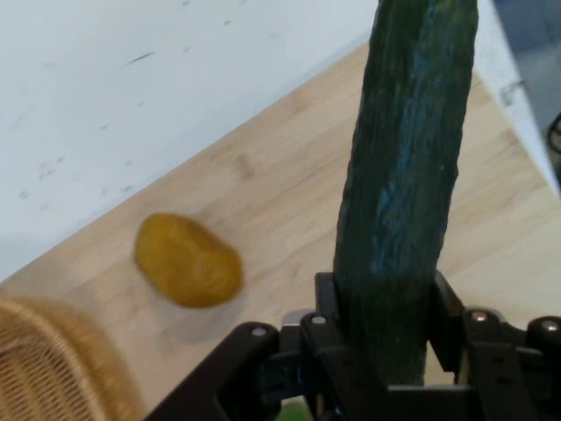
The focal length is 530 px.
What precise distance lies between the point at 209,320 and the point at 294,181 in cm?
13.6

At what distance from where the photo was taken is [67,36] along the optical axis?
53.0 centimetres

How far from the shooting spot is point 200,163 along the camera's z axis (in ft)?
1.488

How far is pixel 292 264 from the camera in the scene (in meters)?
0.427

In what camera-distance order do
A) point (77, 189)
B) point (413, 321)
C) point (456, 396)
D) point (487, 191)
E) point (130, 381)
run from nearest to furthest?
point (456, 396) → point (413, 321) → point (487, 191) → point (130, 381) → point (77, 189)

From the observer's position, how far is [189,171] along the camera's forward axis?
45.6 centimetres

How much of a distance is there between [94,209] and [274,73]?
21.2cm

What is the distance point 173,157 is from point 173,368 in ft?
0.607

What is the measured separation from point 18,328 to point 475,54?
444 mm

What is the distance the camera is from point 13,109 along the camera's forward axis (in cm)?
54.1

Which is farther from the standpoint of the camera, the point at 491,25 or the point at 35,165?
the point at 35,165

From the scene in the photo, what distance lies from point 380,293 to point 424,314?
0.055ft

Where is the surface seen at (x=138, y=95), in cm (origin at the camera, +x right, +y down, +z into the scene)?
(-13.4, -10.8, 50.1)

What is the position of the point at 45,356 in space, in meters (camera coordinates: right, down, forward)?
(-0.204, 0.127, 0.464)

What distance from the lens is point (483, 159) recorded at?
39.0 cm

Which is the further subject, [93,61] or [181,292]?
[93,61]

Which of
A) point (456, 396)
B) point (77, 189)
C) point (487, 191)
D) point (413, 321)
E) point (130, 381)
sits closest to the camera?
point (456, 396)

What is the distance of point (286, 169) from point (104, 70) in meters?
0.217

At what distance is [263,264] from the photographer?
0.433 metres

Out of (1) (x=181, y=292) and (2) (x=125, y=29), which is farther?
(2) (x=125, y=29)

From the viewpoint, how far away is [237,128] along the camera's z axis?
17.51 inches

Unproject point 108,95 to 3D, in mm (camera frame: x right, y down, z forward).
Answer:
(-165, -110, 510)

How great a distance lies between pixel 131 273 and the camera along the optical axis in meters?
0.464
